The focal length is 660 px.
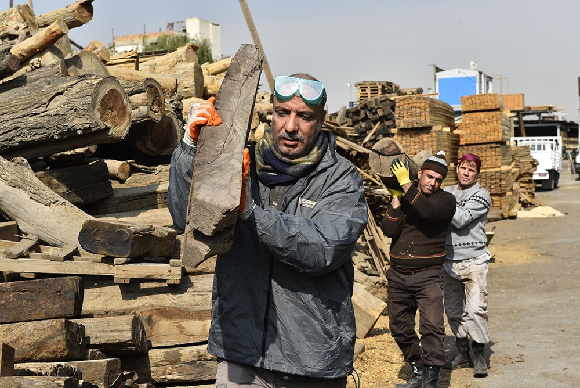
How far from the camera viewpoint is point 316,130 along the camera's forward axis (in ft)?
9.80

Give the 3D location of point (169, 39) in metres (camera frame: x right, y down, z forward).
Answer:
(-9.77, -12.44, 53.62)

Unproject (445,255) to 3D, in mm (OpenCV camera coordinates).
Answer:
(1389, 548, 5941)

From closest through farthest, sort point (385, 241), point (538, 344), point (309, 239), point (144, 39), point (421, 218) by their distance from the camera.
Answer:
point (309, 239)
point (421, 218)
point (538, 344)
point (385, 241)
point (144, 39)

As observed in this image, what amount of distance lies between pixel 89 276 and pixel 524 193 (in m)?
19.3

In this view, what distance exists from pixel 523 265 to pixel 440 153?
21.0ft

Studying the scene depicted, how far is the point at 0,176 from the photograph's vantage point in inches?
225

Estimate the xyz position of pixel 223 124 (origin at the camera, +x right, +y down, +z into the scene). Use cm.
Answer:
(-28, -29, 277)

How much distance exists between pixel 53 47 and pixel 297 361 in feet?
24.1

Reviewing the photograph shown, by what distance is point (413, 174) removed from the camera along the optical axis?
6406 millimetres

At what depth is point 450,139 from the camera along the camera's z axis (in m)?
14.7

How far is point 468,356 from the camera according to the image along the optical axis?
21.5ft

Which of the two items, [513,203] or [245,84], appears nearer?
[245,84]

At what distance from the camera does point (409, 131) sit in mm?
13477

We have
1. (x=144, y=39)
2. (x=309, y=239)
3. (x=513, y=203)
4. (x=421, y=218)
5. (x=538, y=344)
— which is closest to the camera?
(x=309, y=239)

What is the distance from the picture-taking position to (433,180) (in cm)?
599

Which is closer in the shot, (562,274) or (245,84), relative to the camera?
(245,84)

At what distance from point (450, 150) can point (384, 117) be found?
2.62 m

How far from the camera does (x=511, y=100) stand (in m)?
34.1

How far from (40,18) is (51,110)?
4758mm

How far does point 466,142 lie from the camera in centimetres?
1569

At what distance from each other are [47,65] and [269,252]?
566cm

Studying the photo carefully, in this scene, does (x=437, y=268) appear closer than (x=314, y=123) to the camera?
No
